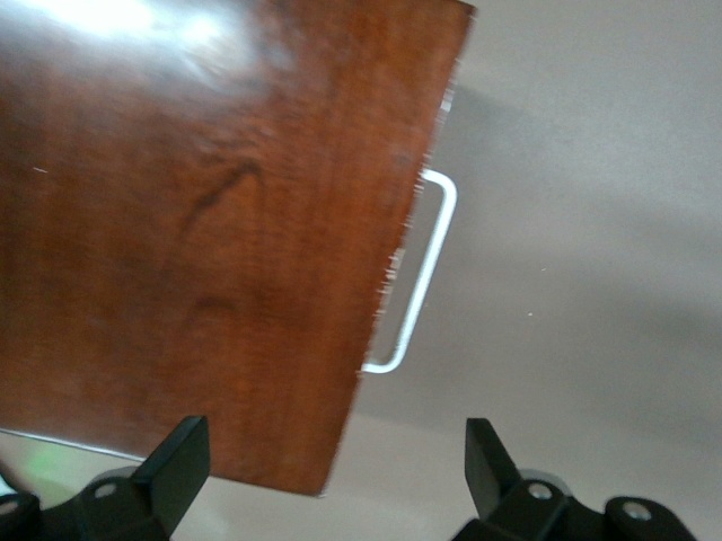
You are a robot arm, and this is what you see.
Question: How far away is the handle from the hand's fingertips?
A) 37 cm B) 17 cm
Answer: A

